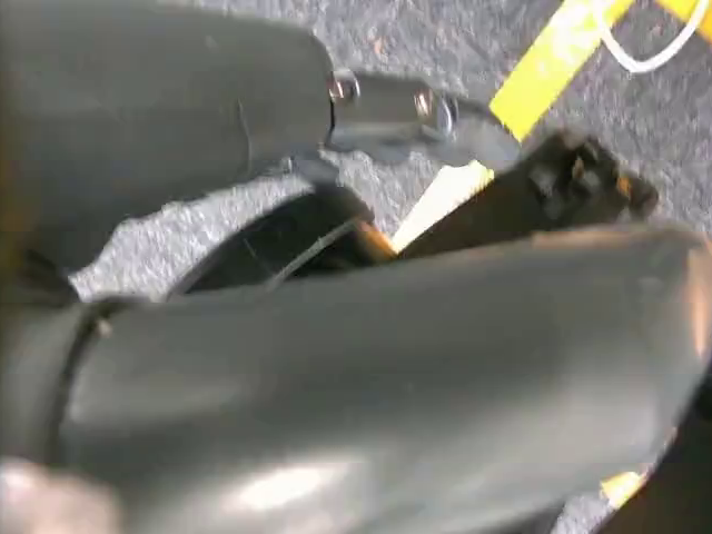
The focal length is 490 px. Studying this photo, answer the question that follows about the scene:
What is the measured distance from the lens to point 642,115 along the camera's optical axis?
0.219 meters

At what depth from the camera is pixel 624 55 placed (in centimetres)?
21.8

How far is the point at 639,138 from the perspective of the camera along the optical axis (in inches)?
8.73

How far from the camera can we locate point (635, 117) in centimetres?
22.1

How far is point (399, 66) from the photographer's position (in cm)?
27.1

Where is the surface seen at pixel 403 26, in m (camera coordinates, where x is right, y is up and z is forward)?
(0.026, 0.133, 0.266)

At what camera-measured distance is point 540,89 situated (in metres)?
0.239

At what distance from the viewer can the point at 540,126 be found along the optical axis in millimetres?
242

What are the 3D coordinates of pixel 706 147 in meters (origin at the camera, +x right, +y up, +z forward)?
(0.160, 0.055, 0.210)

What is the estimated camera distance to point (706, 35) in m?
0.201

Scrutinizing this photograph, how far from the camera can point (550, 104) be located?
0.781 feet

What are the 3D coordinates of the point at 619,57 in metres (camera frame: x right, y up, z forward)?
(0.124, 0.099, 0.219)
